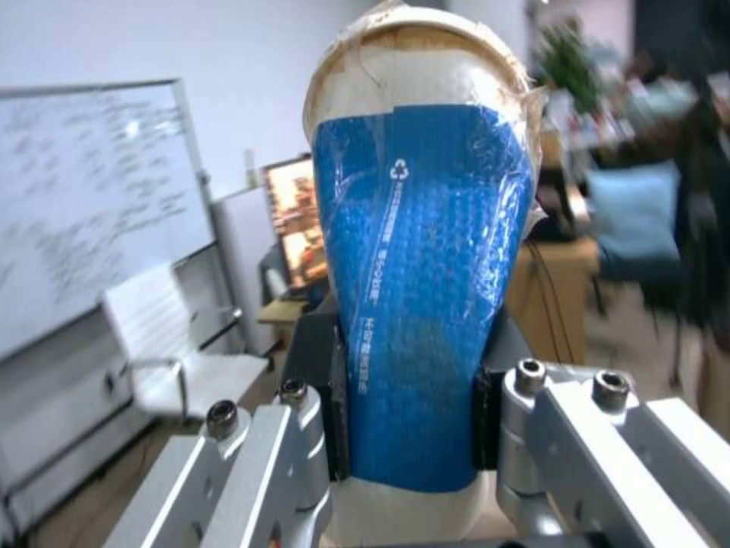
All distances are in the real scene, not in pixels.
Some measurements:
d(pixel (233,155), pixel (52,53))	1.15 m
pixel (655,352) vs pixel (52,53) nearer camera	pixel (52,53)
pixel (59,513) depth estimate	1.99 m
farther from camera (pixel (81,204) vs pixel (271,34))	pixel (271,34)
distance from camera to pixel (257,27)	3.10 m
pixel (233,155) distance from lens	2.88 m
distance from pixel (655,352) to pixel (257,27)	3.44 m
